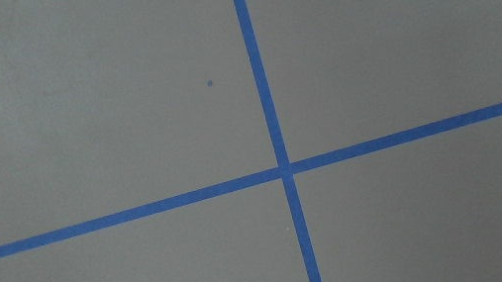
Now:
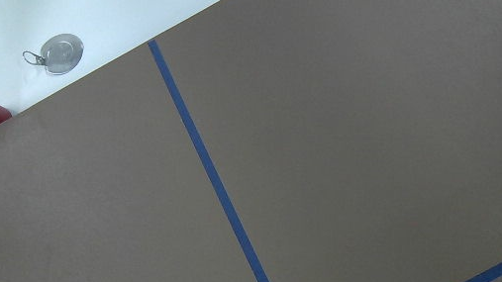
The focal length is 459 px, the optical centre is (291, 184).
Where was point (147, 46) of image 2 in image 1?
out of view
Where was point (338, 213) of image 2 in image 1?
[356, 11]
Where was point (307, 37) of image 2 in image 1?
out of view
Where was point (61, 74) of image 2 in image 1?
out of view
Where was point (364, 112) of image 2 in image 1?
out of view
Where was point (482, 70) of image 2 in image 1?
out of view
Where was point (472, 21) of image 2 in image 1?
out of view
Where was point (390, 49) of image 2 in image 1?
out of view
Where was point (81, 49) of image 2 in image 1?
out of view
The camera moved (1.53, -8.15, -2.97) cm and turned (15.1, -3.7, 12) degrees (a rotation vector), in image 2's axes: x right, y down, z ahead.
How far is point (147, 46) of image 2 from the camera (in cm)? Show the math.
Same point in image 1: out of view, so can't triangulate
Depth ~ 53.8 cm
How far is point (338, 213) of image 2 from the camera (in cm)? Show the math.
Same point in image 1: (356, 11)
Lens distortion: small
With the camera's turn undone = (356, 11) rotated by (-15.1, 3.7, -12) degrees = (358, 126)
Parallax in y = 126 - 213 = -87 px
Pixels from centre = 126 - 184 = -58 px
Depth = (focal length * move down - pixels from centre * move ahead) / parallax = (459 * (-8.15) - (-58) * (-2.97)) / (-87) = (-3740.85 - 172.26) / (-87) = -3913.11 / (-87) = 45.0 cm
